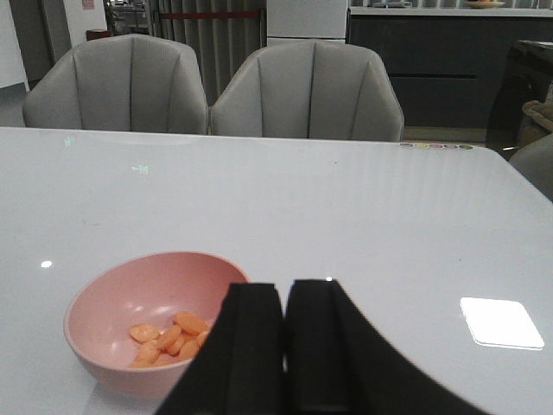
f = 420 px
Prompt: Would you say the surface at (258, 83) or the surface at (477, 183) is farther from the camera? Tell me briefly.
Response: The surface at (258, 83) is deeper.

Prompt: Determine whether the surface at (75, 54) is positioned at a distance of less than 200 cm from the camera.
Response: yes

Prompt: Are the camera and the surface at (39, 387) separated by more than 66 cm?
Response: no

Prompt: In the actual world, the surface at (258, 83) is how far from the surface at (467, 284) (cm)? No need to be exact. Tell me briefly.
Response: My estimate is 83 cm.

